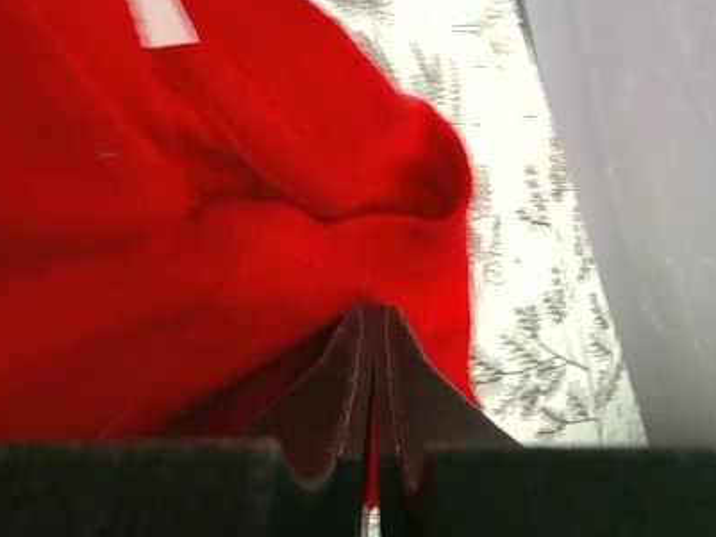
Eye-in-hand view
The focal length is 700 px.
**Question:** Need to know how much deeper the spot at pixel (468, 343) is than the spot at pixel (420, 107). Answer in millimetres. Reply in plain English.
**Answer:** About 23 mm further away.

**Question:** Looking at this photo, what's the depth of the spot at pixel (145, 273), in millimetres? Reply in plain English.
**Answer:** Maybe 115 mm.

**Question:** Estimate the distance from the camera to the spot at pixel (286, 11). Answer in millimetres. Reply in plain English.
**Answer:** Around 127 mm.

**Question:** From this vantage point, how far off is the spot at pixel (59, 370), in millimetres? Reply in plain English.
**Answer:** Roughly 110 mm.

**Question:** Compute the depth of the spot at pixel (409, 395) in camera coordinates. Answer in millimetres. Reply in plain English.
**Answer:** 96 mm, roughly.

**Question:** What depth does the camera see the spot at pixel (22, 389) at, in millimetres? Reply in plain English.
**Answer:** I'd estimate 108 mm.

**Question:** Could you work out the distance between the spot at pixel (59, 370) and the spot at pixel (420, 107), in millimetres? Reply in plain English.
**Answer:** ~85 mm

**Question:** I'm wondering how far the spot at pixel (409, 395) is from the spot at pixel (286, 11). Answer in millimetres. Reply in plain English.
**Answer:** Straight line: 74 mm.

